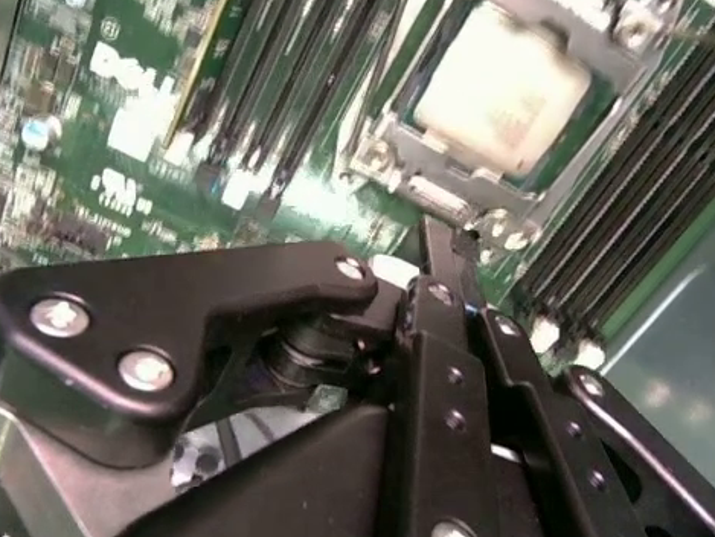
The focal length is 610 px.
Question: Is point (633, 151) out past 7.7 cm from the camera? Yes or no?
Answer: yes

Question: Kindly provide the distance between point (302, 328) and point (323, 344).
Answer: ~0.5 cm

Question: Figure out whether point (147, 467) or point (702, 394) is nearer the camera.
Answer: point (147, 467)

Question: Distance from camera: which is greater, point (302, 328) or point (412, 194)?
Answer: point (412, 194)

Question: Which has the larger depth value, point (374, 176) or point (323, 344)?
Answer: point (374, 176)

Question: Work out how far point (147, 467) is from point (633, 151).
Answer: ~17.7 cm

